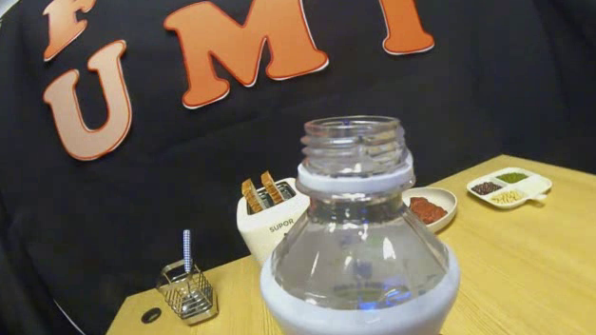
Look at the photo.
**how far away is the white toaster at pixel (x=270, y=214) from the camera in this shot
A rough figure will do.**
0.40 m

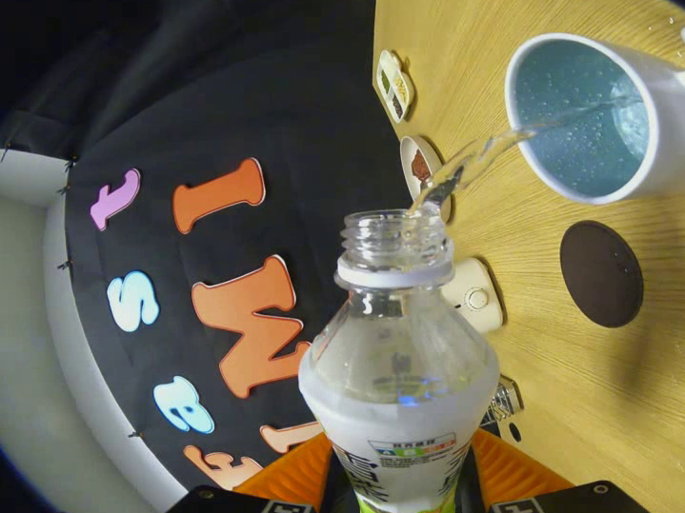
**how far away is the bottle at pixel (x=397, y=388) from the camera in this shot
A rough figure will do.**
0.07 m

